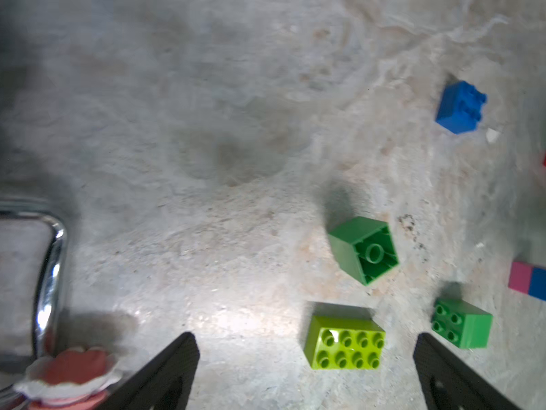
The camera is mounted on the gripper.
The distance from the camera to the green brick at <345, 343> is 186 mm.
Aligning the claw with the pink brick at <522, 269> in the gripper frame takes 253 mm right and 92 mm down.
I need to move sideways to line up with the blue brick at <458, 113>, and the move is 136 mm right.
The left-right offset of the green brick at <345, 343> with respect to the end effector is 32 mm right.
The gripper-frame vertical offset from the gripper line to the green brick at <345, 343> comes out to 87 mm down.
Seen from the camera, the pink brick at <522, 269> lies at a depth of 267 mm.
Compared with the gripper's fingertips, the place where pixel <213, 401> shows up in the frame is lower.
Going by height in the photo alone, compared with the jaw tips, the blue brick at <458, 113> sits higher.
